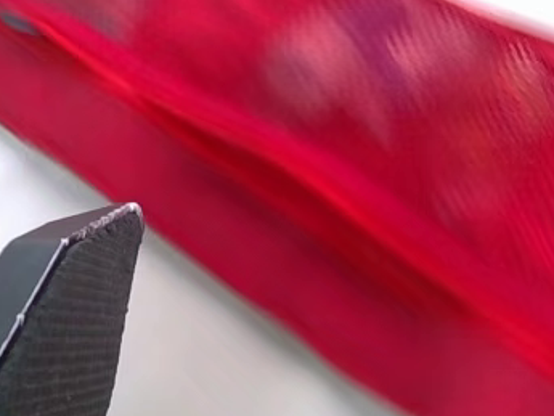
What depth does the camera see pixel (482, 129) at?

approx. 23.8 centimetres

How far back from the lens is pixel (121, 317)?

approx. 9.4 centimetres

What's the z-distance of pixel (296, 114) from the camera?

approx. 24.3 centimetres

